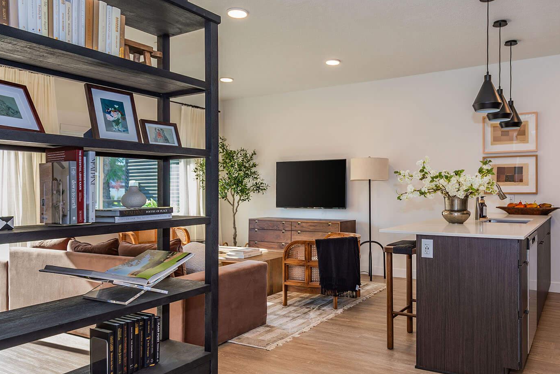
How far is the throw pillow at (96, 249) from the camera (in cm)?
351.4
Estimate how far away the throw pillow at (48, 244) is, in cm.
437.1
